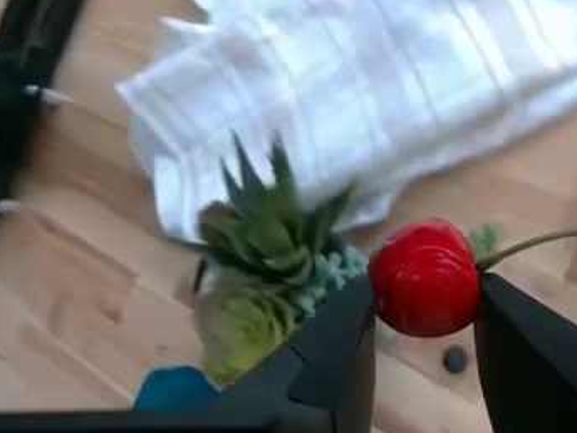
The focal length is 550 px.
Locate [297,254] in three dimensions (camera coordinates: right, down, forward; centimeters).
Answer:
(0.6, 1.9, 28.4)

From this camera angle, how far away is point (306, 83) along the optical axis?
35.4cm

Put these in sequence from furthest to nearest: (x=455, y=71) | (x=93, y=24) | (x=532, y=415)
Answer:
(x=93, y=24) → (x=455, y=71) → (x=532, y=415)

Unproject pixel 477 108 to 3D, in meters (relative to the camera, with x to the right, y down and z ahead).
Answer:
(0.109, -0.062, 0.300)

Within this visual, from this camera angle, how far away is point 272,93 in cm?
36.9

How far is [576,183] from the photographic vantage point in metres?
0.290

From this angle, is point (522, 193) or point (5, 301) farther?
point (5, 301)

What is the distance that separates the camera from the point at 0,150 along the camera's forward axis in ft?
1.715

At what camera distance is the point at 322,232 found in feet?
0.960

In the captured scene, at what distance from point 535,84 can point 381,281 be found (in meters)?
0.242

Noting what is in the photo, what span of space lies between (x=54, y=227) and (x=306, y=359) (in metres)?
0.482

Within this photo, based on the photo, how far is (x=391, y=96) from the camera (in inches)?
12.76

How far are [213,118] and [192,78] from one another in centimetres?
3.9

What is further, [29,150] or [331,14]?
[29,150]

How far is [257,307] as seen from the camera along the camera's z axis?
0.983ft

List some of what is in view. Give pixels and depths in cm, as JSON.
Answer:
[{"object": "round red fruit", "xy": [421, 281], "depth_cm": 9.6}]

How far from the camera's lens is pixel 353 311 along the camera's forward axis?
0.086 metres

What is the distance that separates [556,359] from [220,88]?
14.25 inches
